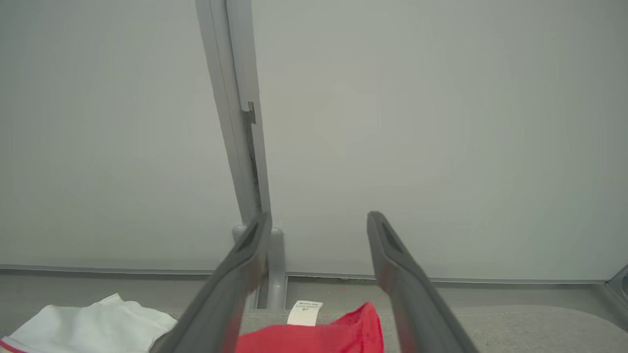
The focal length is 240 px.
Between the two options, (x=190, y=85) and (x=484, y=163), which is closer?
(x=190, y=85)

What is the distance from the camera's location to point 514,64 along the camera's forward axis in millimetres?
330

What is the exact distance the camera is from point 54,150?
1.382ft

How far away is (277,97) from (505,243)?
0.56m

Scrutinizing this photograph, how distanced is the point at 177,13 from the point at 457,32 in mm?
371

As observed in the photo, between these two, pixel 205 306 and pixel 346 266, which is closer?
pixel 205 306

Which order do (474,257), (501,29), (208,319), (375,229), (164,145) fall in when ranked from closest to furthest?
(208,319) → (375,229) → (501,29) → (164,145) → (474,257)

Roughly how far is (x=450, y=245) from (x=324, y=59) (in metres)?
0.46

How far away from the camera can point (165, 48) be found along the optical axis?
333 mm

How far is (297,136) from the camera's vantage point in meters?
0.40

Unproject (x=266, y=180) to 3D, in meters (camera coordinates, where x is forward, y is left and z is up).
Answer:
(0.458, 0.088, 0.030)

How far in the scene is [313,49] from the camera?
33.2cm

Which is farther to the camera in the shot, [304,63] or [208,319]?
[304,63]

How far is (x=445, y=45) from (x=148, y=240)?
68.4 centimetres

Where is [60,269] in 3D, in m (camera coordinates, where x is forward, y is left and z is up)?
(0.619, 0.678, -0.200)

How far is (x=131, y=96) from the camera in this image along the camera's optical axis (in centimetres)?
36.9

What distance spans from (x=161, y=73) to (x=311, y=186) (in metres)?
0.29

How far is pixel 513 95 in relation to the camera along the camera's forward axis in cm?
35.3

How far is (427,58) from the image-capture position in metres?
0.33

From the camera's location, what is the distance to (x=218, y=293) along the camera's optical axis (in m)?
0.07

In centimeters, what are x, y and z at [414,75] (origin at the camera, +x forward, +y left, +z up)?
(34.5, -14.6, 17.4)

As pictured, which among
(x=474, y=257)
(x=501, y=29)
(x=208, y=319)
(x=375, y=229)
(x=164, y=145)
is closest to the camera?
(x=208, y=319)

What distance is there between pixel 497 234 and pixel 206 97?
625 millimetres
